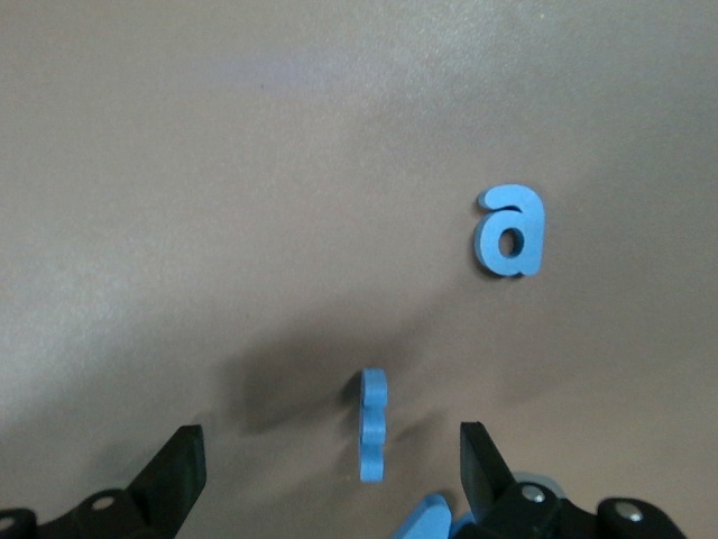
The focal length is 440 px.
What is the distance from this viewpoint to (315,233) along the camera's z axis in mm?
162

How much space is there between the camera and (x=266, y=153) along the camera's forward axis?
15.7 centimetres

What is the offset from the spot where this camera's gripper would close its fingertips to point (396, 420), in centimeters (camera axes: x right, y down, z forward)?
(2.5, 0.0, 1.0)

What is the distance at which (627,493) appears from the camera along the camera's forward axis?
185mm

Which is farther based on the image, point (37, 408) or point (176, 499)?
point (37, 408)

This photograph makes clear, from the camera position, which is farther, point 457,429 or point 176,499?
point 457,429

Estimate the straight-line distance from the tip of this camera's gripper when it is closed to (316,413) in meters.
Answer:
0.010

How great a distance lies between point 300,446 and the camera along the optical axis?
0.172 meters

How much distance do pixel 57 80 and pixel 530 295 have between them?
0.622 ft

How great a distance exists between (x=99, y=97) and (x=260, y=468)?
15.1cm

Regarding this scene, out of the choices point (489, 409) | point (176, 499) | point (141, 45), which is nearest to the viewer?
point (176, 499)

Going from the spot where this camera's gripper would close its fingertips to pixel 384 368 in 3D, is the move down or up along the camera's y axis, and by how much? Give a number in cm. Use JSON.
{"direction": "up", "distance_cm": 2.1}

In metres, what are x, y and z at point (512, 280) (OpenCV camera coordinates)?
(0.059, 0.003, 0.169)

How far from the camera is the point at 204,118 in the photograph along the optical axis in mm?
155

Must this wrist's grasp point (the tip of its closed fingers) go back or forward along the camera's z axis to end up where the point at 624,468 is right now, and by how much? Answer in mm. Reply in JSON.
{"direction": "forward", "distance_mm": 19}

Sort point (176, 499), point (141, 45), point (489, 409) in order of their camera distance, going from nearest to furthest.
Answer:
point (176, 499) < point (141, 45) < point (489, 409)

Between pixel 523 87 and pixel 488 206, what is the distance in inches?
1.84

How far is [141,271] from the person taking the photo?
0.524 feet

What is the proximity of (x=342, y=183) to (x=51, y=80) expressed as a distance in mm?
107

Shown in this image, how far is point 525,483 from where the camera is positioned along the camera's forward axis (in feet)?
0.356

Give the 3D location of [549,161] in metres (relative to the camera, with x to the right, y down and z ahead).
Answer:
(0.071, -0.042, 0.164)

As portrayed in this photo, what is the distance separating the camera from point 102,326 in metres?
0.161

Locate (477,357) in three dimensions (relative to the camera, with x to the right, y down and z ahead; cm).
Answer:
(4.6, 3.4, 17.2)

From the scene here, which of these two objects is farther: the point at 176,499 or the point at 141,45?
the point at 141,45

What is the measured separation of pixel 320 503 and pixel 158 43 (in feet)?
0.605

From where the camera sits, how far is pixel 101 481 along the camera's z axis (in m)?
0.169

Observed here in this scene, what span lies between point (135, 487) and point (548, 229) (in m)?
0.160
